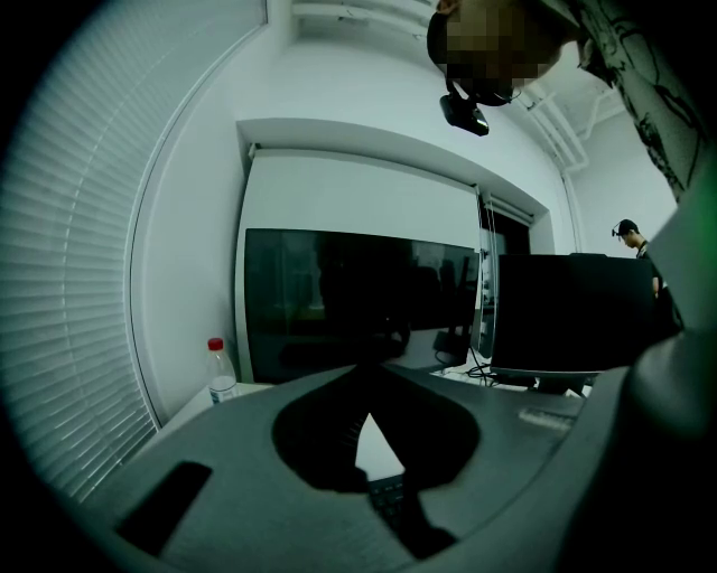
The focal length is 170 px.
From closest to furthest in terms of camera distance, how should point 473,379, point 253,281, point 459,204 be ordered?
1. point 253,281
2. point 473,379
3. point 459,204

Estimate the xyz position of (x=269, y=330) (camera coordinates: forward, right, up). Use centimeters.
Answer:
(34.4, -20.5, -10.4)

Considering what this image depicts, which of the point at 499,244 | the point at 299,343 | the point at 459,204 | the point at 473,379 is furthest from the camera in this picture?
the point at 499,244

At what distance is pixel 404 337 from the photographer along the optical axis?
410mm

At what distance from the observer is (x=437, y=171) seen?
31.76 inches

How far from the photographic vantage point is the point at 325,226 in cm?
67.8

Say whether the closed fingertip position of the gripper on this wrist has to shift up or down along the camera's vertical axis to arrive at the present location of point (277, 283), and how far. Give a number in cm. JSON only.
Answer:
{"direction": "up", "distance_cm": 5.5}

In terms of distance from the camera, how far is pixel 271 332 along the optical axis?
345 mm

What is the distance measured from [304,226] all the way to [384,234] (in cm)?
35.0

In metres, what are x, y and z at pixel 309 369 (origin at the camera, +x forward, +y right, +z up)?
(0.371, -0.123, -0.206)

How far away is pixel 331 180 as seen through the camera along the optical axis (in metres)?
0.68

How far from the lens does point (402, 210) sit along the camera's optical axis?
75.6 cm

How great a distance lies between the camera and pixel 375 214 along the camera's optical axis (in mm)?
727

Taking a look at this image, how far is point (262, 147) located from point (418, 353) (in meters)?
1.08

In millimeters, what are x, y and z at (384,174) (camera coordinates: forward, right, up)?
(737, 115, 541)

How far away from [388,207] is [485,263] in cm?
80.7

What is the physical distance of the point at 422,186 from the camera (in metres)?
0.78

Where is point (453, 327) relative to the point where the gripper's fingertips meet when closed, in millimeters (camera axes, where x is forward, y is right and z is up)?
(328, 253, -69)

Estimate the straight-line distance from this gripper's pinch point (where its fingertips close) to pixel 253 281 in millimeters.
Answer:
328

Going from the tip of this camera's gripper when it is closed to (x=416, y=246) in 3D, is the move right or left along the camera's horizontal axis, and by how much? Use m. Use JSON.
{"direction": "right", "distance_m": 0.125}

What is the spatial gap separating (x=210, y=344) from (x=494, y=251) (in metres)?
1.57

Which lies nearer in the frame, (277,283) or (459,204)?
(277,283)

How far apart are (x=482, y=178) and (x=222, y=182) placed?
133.6cm

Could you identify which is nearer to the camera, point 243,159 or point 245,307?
point 245,307

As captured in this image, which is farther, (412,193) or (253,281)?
(412,193)

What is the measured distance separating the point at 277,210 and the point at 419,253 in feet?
1.95

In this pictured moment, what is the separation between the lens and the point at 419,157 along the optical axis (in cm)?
71.7
